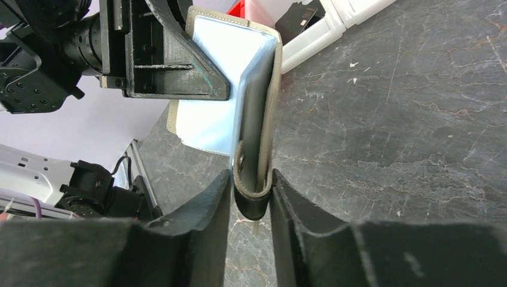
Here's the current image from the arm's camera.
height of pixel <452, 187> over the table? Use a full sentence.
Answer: Relative to the table, the height of pixel <452, 187> is 0.0 centimetres.
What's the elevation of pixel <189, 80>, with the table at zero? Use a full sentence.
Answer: Measured up from the table, pixel <189, 80> is at 16.6 centimetres.
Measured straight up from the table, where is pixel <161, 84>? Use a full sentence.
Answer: Relative to the table, the height of pixel <161, 84> is 17.5 centimetres.
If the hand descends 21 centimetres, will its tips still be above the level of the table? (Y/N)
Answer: N
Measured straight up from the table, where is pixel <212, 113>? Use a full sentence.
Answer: Relative to the table, the height of pixel <212, 113> is 14.3 centimetres.
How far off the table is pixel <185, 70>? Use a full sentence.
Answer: Relative to the table, the height of pixel <185, 70> is 17.1 centimetres.
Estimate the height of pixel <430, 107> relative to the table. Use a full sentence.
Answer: Pixel <430, 107> is 0.0 centimetres above the table.
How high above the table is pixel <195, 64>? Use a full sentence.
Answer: Relative to the table, the height of pixel <195, 64> is 17.1 centimetres.
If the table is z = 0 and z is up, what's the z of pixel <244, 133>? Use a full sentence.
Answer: Relative to the table, the height of pixel <244, 133> is 16.2 centimetres.
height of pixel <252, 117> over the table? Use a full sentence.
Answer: Measured up from the table, pixel <252, 117> is at 16.3 centimetres.
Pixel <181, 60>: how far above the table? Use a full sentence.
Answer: Pixel <181, 60> is 17.7 centimetres above the table.
